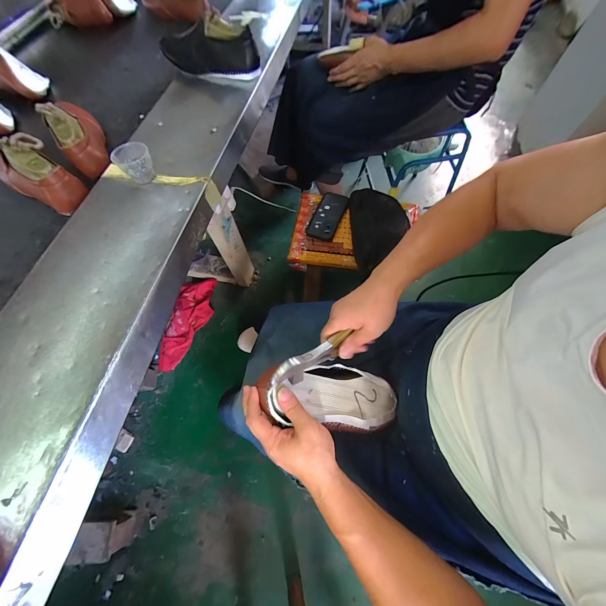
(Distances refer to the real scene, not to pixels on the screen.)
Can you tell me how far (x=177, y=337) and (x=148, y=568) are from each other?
751mm

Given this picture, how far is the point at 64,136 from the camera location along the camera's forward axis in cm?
53.3

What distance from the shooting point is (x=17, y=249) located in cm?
50.5

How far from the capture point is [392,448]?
411 mm

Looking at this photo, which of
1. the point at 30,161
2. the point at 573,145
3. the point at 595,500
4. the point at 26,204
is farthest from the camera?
the point at 26,204

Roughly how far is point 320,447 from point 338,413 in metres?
0.08

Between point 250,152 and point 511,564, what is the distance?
5.740ft

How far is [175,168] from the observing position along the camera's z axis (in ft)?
1.79

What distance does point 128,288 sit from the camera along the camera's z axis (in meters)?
0.42

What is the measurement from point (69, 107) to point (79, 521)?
2.644ft

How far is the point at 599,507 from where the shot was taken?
0.16 metres

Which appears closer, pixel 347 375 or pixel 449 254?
pixel 449 254

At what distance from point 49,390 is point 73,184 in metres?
0.40

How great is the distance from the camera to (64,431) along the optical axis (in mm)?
332

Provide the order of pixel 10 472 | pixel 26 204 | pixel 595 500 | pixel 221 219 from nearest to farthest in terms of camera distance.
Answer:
pixel 595 500 < pixel 10 472 < pixel 26 204 < pixel 221 219

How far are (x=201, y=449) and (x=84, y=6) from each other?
1523 mm

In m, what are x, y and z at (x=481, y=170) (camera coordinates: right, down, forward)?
(1.096, -0.810, 1.600)

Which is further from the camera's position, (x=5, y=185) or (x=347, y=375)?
(x=5, y=185)

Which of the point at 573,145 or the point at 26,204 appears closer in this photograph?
the point at 573,145

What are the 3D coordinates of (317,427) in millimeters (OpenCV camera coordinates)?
(18, 151, 318)

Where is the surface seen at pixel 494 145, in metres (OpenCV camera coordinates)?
(1.147, -0.941, 1.561)

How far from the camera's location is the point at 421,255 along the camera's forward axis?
34.6 centimetres

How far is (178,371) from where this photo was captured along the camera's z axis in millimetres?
1063
